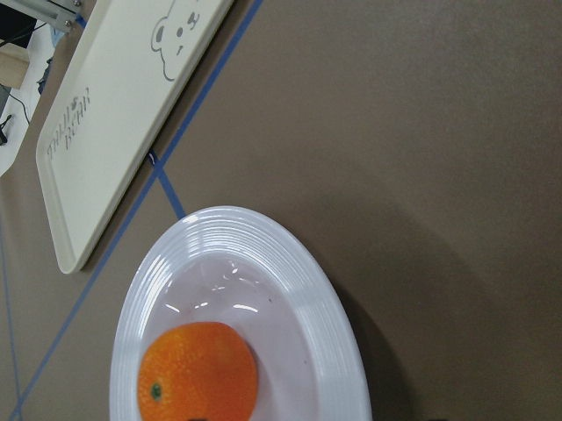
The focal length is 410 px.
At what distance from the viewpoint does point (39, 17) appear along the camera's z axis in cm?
56.4

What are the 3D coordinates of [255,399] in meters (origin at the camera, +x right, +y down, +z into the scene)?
(-0.015, 0.107, 0.229)

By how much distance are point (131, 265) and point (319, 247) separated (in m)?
0.220

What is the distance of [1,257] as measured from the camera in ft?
2.208

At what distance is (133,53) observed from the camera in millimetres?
443

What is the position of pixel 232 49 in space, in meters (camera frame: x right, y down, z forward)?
(-0.040, -0.128, 0.325)

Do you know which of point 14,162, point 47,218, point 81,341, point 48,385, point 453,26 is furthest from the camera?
point 14,162

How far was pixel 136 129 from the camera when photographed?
1.349ft

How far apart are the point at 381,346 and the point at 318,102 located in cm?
14.8

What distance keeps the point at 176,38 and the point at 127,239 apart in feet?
0.650

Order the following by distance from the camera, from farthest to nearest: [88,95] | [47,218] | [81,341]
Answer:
[47,218], [88,95], [81,341]

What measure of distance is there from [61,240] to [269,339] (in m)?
0.365

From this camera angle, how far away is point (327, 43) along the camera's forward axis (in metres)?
0.258

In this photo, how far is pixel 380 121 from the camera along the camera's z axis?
0.223 meters

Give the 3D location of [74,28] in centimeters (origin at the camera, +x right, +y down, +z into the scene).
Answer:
(-30.1, -26.2, 58.6)

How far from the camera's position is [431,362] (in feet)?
0.609

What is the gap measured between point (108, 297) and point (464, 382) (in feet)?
1.114

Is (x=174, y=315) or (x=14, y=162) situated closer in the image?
(x=174, y=315)

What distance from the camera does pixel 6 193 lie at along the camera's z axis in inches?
27.83

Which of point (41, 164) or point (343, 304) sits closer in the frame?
point (343, 304)

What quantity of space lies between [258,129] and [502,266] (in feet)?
0.592

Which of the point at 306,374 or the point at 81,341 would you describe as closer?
the point at 306,374

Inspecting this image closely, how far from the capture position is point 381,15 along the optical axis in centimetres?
23.3
